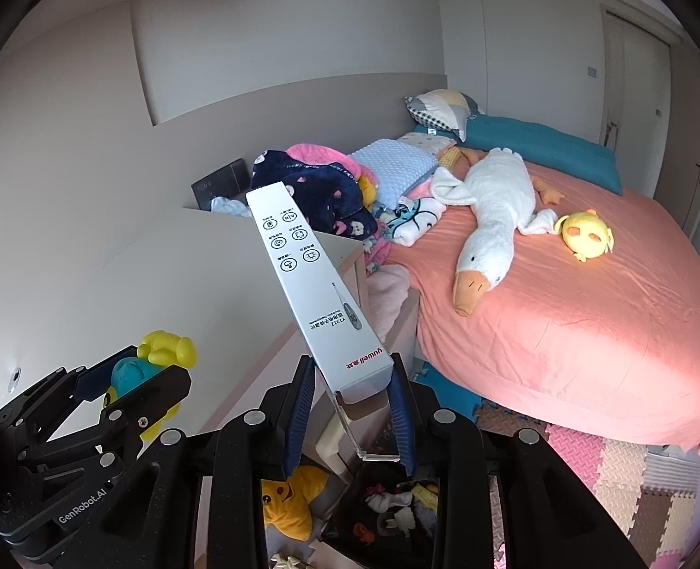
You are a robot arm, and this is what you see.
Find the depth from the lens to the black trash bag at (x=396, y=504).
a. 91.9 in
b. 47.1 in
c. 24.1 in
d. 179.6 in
c
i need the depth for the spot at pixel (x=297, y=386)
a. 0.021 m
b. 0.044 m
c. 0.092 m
c
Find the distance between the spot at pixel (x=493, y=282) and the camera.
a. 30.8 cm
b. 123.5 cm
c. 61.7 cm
c
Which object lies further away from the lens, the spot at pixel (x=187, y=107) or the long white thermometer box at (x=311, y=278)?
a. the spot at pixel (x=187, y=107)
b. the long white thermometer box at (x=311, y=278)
a
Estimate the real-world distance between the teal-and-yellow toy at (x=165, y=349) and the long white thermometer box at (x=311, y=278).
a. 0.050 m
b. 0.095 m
b
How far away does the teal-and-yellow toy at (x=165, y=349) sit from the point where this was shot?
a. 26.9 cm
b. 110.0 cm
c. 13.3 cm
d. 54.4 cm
c
